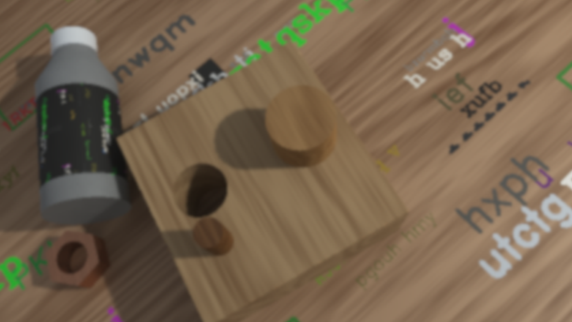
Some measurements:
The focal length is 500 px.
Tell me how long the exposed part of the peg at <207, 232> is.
26 mm
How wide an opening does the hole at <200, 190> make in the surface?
31 mm
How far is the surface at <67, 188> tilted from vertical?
87°
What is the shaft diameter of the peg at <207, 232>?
15 mm
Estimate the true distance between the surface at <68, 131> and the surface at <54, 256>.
79 mm
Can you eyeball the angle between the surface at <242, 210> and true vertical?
90°
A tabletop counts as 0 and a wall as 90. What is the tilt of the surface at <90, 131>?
38°
